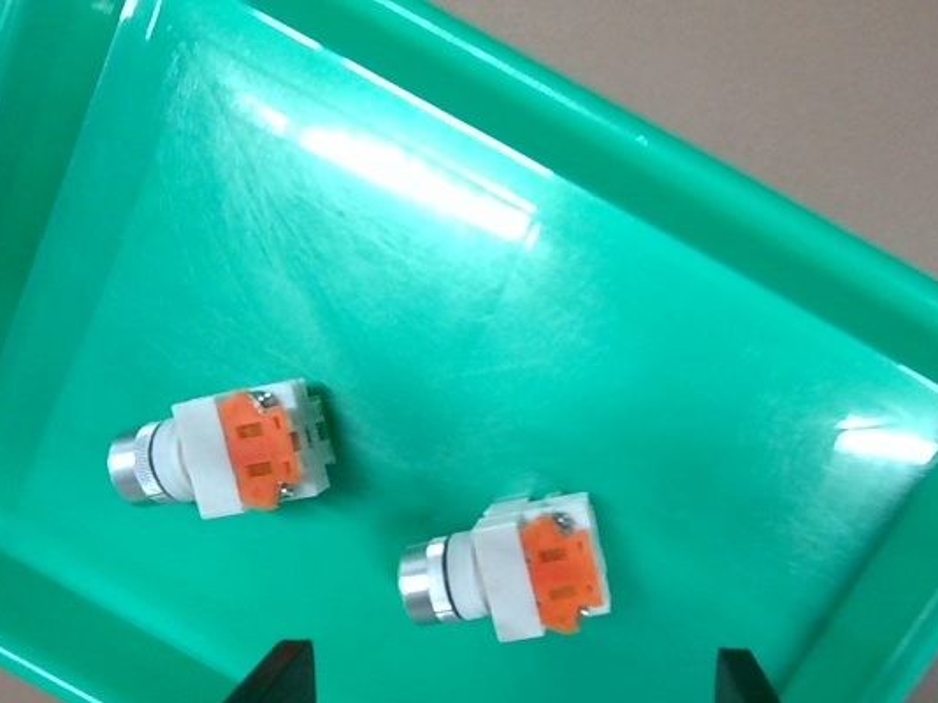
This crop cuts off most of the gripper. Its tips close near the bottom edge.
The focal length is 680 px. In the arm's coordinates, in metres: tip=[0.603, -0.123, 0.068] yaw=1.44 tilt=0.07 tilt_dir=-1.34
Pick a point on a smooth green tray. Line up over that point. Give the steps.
Smooth green tray: pixel (536, 297)
Going straight down, the gripper lands at: (534, 620)
Offset right in the image ≈ 0.000 m
Offset up in the image ≈ 0.097 m
Image right, in the arm's axes = (cos(yaw), sin(yaw)) = (cos(1.44), sin(1.44)) = (0.130, 0.991)
Image up, in the arm's axes = (-sin(yaw), cos(yaw)) = (-0.991, 0.130)
Move = offset right × image right + offset up × image up = 0.000 × (0.130, 0.991) + 0.097 × (-0.991, 0.130) = (-0.096, 0.013) m
New position = tip + move = (0.603, -0.123) + (-0.096, 0.013) = (0.507, -0.110) m
Distance to move = √((-0.096)² + 0.013²) = 0.097 m
Lined up before the move (within 0.02 m)? 0.097 ≥ 0.02, so no
